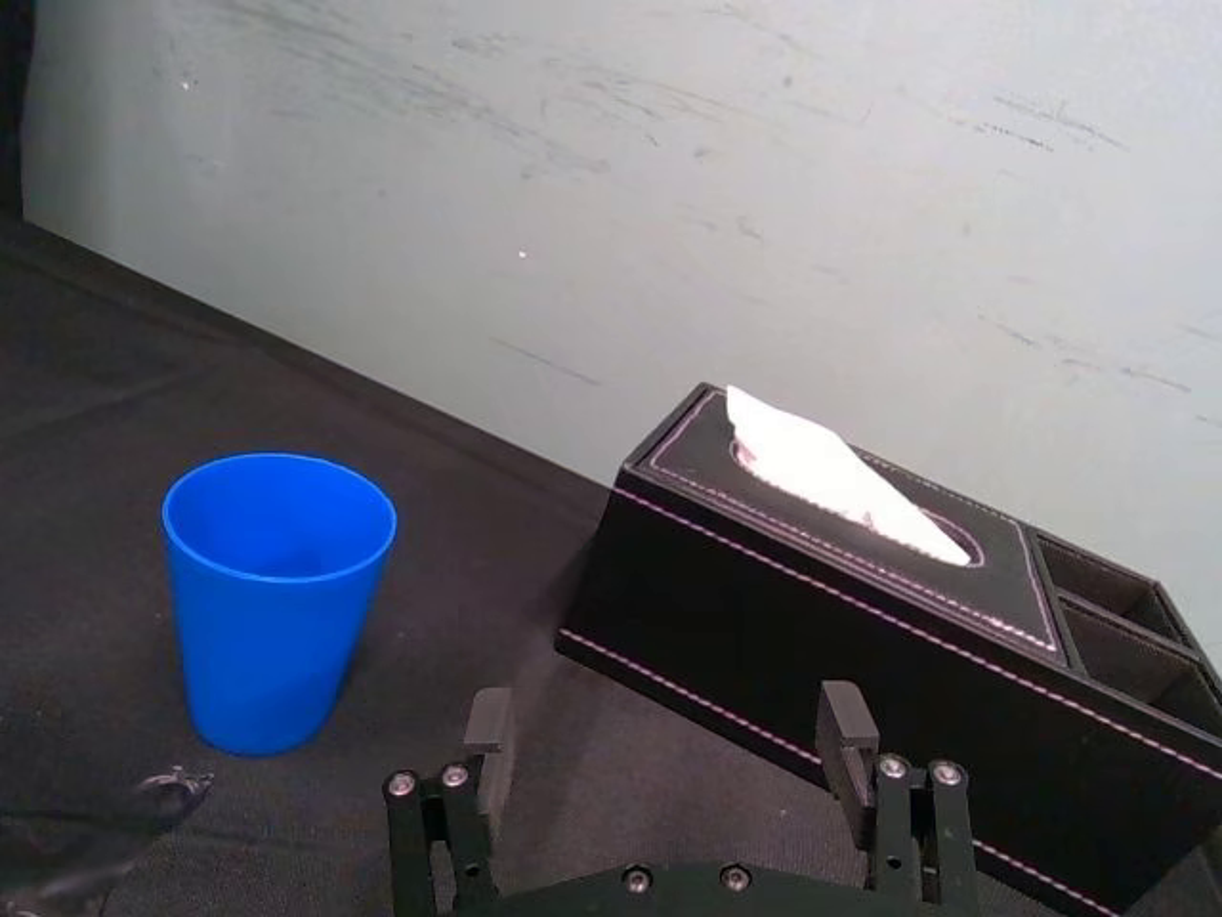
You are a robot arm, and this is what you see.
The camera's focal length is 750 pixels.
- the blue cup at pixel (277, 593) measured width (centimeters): 5.6
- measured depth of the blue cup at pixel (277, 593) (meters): 0.197
